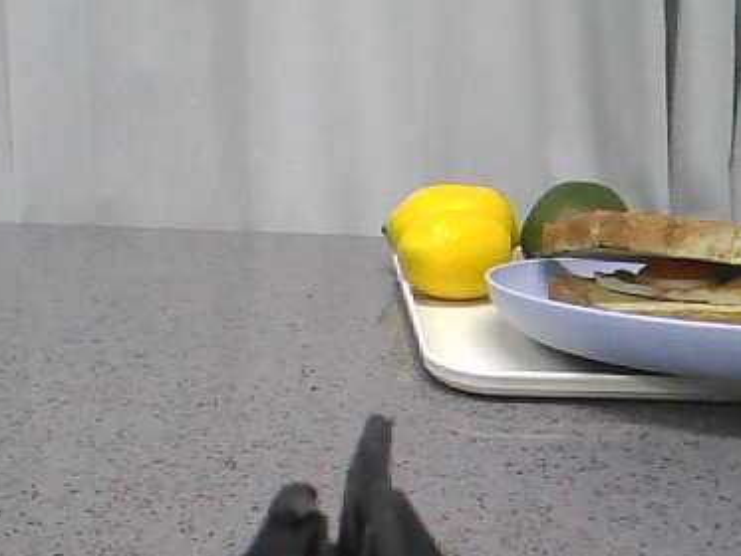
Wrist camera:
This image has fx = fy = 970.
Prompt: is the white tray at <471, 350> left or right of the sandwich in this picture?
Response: Left.

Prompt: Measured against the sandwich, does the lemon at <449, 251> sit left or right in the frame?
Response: Left.

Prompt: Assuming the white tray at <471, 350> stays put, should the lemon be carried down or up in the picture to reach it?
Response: Down.

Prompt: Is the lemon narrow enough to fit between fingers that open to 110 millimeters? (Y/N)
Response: Y.

